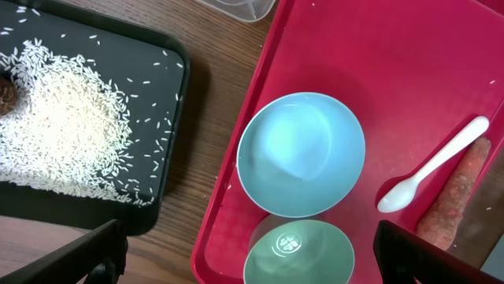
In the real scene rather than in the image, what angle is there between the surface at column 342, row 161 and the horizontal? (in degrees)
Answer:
75
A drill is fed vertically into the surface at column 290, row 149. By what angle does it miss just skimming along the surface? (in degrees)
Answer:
89
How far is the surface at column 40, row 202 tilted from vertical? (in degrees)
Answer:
20
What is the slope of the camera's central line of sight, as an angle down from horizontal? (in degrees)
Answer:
73
